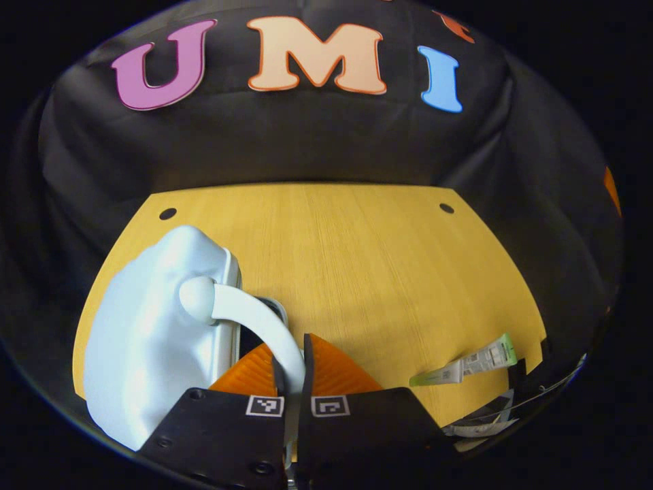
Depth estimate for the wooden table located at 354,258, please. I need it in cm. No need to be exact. The depth is 43cm.
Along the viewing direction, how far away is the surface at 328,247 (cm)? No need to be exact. 45cm.
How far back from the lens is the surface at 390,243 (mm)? About 476mm.
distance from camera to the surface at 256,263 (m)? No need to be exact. Maybe 0.40m.
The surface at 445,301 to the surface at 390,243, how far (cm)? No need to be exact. Estimated: 19cm.
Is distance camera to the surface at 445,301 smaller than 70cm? Yes.
